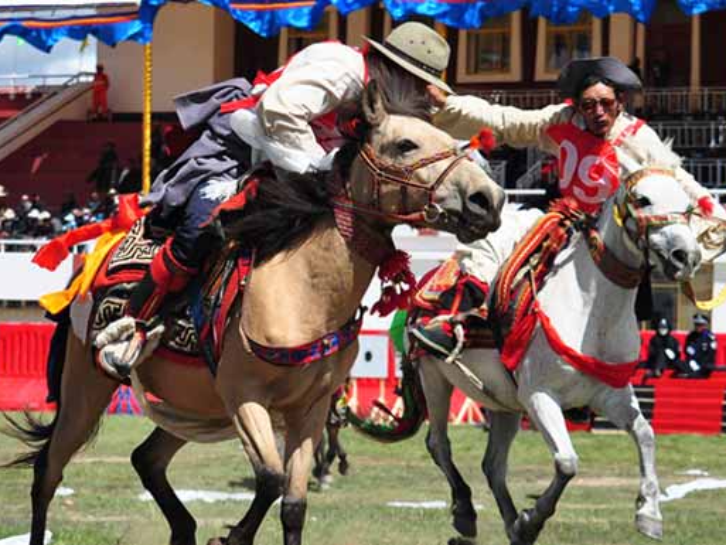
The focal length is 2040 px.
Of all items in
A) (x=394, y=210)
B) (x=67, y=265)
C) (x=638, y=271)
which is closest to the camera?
(x=394, y=210)

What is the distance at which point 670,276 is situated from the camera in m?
10.7

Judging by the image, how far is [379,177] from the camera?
8992 millimetres

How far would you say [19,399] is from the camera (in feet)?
89.6

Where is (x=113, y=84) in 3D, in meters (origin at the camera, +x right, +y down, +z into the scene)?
(-5.95, -4.51, 48.54)

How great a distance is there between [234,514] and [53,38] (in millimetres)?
27859

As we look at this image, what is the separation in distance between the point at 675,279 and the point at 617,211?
1.68 feet

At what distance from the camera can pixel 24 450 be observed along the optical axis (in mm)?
19898

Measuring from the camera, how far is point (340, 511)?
1416cm

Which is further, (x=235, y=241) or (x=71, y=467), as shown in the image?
(x=71, y=467)

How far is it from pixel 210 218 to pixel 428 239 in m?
24.7

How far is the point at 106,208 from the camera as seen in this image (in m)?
38.3

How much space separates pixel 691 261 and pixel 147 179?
27173 millimetres

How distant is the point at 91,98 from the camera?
158ft

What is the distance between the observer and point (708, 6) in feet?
116

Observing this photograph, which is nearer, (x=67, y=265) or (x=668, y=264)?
(x=668, y=264)

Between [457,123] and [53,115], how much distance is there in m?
37.6

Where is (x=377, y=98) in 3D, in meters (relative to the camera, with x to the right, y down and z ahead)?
(0.06, -0.77, 9.04)

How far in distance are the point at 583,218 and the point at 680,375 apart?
13.6m

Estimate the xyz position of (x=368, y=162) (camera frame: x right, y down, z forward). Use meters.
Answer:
(0.02, -0.49, 9.04)

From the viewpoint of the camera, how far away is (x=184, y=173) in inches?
395

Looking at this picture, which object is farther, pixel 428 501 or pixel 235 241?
pixel 428 501

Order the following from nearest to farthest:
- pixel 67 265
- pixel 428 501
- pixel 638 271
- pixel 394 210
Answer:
pixel 394 210 < pixel 638 271 < pixel 428 501 < pixel 67 265
